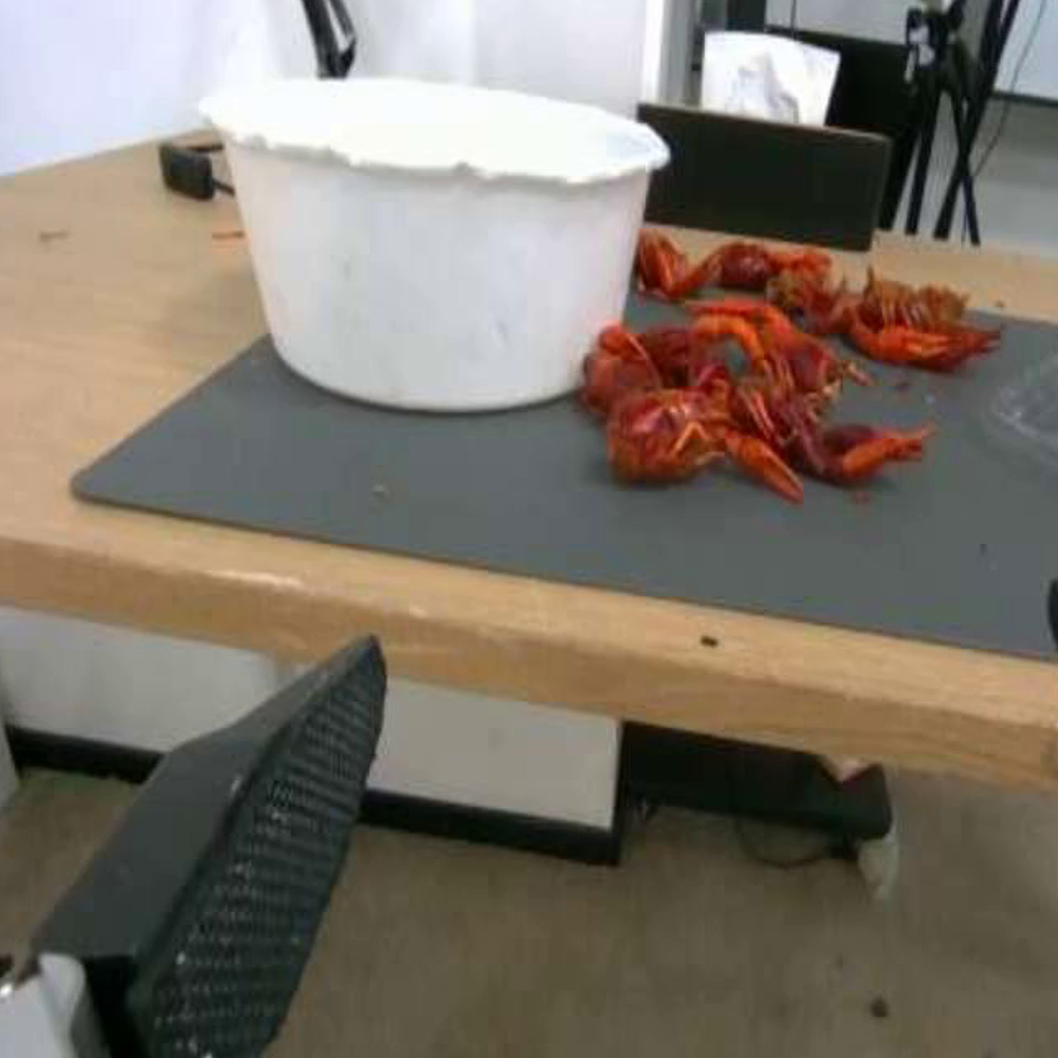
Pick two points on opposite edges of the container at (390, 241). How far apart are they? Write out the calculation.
Real span ~ 17.7 cm
Edges: (245, 227), (631, 266)
Apparent span = sqrt((631 - 245)**2 + (266 - 227)**2) = 388 px
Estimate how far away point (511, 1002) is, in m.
1.045
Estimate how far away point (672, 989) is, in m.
1.079
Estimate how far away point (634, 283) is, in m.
0.569
